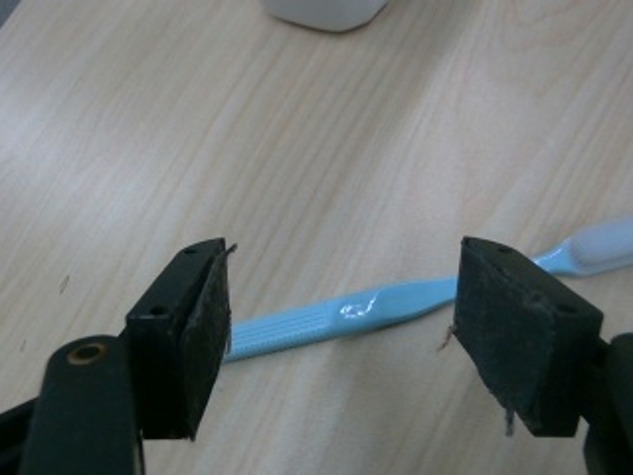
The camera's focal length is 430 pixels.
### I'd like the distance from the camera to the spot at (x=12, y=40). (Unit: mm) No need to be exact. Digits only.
293

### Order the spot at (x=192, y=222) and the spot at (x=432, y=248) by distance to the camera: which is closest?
spot at (x=432, y=248)

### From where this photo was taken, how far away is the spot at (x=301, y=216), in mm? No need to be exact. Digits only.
171

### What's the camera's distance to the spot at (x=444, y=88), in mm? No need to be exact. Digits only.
170

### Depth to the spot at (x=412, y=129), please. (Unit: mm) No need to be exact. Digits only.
168

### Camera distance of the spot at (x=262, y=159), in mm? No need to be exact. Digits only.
187

